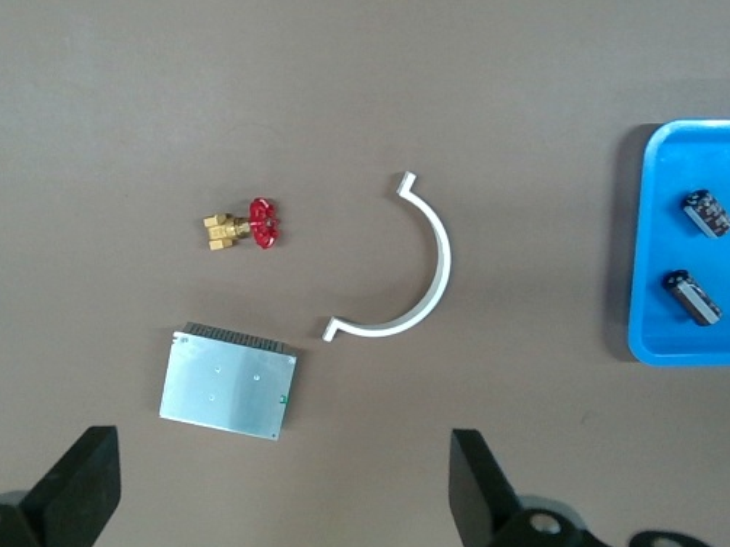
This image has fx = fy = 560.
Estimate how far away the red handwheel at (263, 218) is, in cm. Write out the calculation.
Real span ≈ 5.1 cm
Edge pixels: (261, 197), (266, 248)
Apparent span = √((266 - 261)² + (248 - 197)²) = 51 px
Depth = focal length · real span / apparent span = 560 · 5.1 / 51 = 56.0 cm
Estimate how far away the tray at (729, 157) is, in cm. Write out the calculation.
Real span ≈ 26.1 cm
Edge pixels: (703, 121), (703, 364)
Apparent span = 364 - 121 = 243 px
Depth = focal length · real span / apparent span = 560 · 26.1 / 243 = 60.1 cm
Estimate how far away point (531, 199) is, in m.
0.605
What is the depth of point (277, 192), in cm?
59.7
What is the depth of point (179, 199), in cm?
59.6
